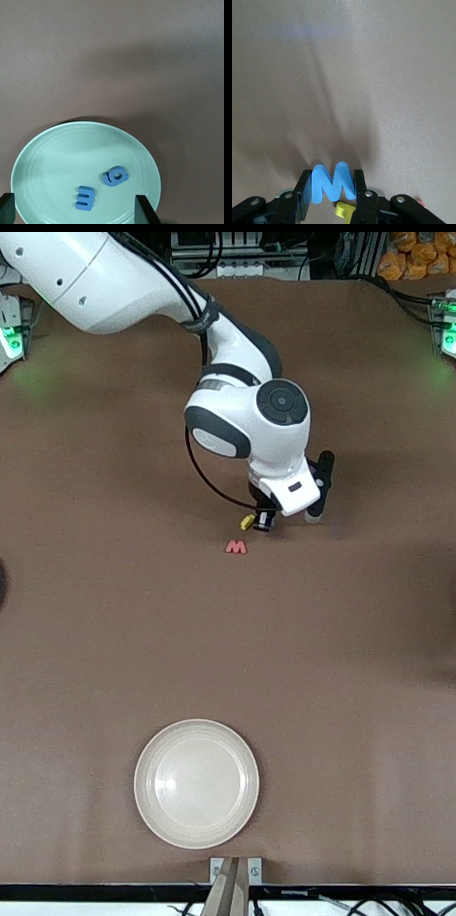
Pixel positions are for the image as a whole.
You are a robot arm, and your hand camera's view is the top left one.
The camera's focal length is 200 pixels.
Measured point to point, the green plate at 55,157 and the blue E-like letter at 85,198 are 7cm apart.
